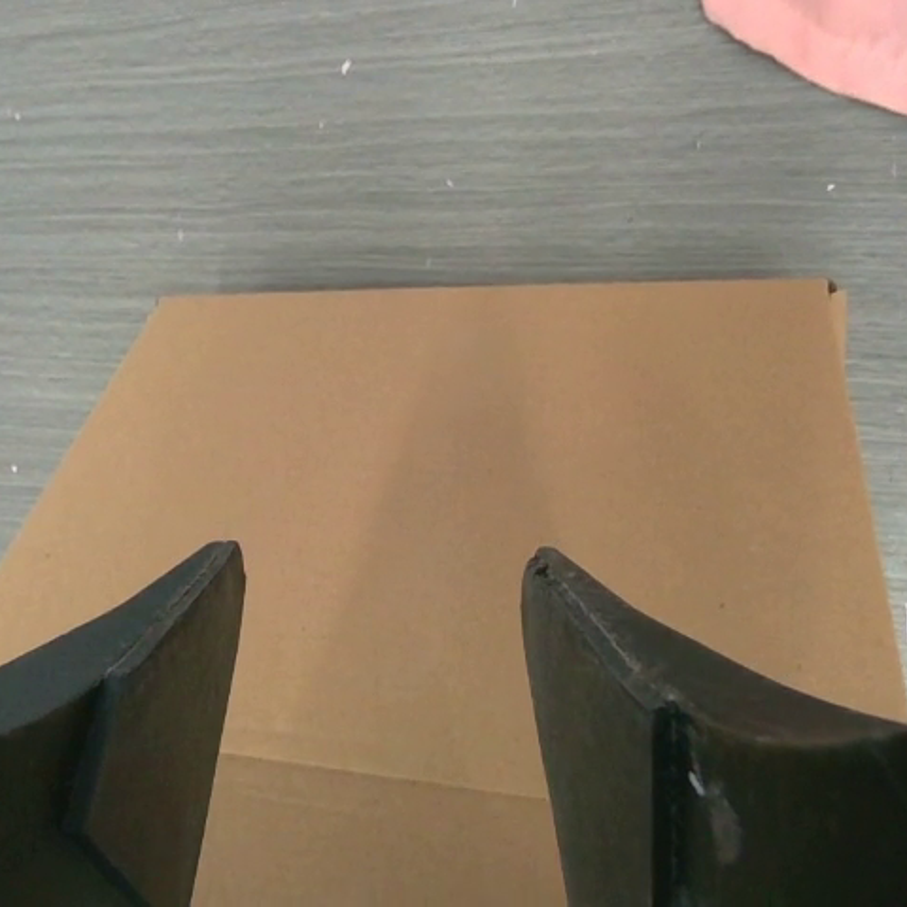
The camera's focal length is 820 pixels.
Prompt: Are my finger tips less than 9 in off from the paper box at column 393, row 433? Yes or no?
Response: yes

